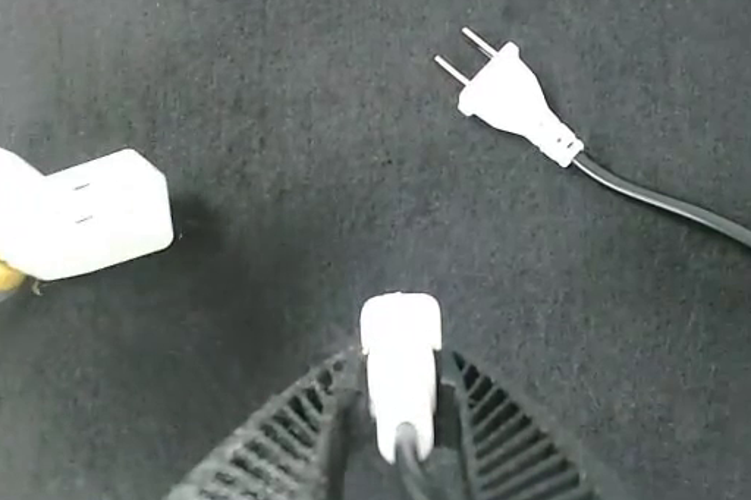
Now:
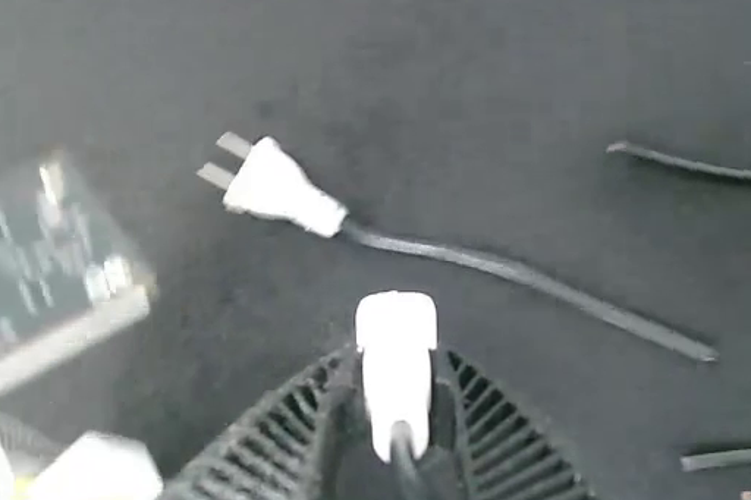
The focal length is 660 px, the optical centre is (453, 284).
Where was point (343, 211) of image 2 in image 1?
[580, 144]
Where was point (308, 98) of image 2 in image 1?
[567, 10]
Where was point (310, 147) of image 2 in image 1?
[556, 63]
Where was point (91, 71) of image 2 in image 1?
out of view
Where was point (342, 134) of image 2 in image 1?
[597, 57]
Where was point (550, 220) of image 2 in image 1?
out of view
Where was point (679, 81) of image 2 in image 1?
out of view
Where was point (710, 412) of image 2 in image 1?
out of view
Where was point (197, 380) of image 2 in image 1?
[371, 285]
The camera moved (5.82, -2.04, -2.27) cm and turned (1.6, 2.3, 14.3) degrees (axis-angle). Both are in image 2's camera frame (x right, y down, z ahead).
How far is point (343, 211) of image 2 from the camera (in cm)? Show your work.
Same point in image 1: (580, 144)
Lens distortion: small
With the camera's turn undone = (580, 144) rotated by (-1.6, -2.3, -14.3) degrees = (517, 140)
Disparity in x = 517 - 343 = 174 px
Pixels from centre = 517 - 453 = 64 px
Depth = (focal length * move right - pixels from centre * move ahead) / disparity = (660 * 5.82 - 64 * (-2.27)) / 174 = (3841.2 - (-145.28)) / 174 = 3986.48 / 174 = 22.9 cm
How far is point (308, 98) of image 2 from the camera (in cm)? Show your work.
Same point in image 1: (567, 10)
Lens distortion: small
With the camera's turn undone = (567, 10) rotated by (-1.6, -2.3, -14.3) degrees = (471, 16)
Disparity in x = 471 - 308 = 163 px
Pixels from centre = 471 - 453 = 18 px
Depth = (focal length * move right - pixels from centre * move ahead) / disparity = (660 * 5.82 - 18 * (-2.27)) / 163 = (3841.2 - (-40.86)) / 163 = 3882.06 / 163 = 23.8 cm
